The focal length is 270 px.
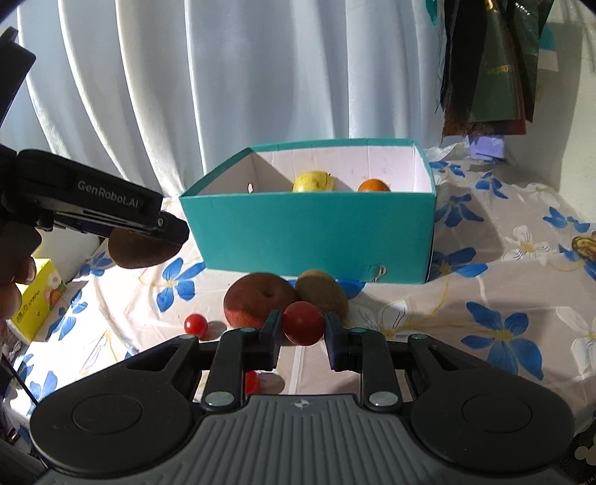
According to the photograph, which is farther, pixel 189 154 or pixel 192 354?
pixel 189 154

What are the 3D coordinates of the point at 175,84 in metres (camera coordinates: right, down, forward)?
(-0.271, -0.358, 0.477)

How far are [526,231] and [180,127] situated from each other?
69.5 cm

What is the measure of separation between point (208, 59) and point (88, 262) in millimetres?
483

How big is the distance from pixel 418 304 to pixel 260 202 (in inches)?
7.55

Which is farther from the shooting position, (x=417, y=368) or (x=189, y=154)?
(x=189, y=154)

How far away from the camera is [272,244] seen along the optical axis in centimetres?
30.8

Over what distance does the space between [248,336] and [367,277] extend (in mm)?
223

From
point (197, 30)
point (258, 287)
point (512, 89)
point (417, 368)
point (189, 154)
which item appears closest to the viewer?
point (417, 368)

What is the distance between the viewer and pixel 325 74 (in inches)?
19.97

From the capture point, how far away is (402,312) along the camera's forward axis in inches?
10.20

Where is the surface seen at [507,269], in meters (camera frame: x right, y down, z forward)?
(0.253, 0.022, 0.273)

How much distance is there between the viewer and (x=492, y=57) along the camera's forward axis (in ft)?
0.874

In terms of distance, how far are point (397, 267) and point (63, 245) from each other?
584 mm

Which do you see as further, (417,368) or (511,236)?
(511,236)

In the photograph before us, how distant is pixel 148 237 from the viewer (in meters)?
0.182

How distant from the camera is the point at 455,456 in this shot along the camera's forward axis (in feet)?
0.113

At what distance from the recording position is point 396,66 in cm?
48.3

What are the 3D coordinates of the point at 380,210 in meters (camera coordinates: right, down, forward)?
(0.073, -0.037, 0.247)

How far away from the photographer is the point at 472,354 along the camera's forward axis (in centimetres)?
20.2

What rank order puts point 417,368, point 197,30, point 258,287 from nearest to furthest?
point 417,368
point 258,287
point 197,30

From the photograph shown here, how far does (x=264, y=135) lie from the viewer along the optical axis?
23.09 inches

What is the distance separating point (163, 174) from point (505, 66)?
72.3 cm
